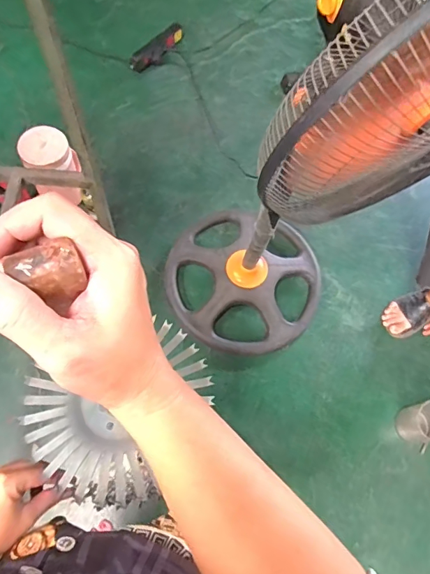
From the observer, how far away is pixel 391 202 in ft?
5.264

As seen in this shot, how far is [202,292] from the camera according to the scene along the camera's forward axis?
137.1cm

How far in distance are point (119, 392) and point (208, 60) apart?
5.940 ft

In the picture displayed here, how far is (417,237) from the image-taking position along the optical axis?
154.9 cm

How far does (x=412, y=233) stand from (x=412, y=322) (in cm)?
38.7

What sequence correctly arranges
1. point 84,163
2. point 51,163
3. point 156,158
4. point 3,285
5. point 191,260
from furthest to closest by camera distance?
point 156,158 → point 191,260 → point 51,163 → point 84,163 → point 3,285

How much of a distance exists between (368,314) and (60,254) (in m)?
1.332

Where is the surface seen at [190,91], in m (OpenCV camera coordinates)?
(-0.095, -0.753, 1.656)

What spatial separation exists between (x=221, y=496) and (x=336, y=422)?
1.127 m

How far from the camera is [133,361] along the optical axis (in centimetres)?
20.9

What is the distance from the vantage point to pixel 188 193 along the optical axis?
1.513 meters

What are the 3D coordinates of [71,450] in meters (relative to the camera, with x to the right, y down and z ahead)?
(-0.155, 0.176, 0.464)

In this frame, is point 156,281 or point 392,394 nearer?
point 392,394

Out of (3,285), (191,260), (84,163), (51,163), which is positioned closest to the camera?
(3,285)

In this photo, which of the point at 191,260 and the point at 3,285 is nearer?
the point at 3,285

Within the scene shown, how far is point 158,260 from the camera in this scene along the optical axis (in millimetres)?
1455

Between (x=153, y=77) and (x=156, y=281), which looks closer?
(x=156, y=281)

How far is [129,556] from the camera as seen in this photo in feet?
1.058

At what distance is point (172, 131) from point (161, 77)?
0.909 feet

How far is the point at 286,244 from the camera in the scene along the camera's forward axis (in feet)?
4.951

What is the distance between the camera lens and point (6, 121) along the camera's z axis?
5.014 ft

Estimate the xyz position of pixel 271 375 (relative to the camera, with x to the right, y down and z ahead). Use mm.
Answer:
(170, 268, 1305)

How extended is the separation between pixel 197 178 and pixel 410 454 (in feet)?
3.592
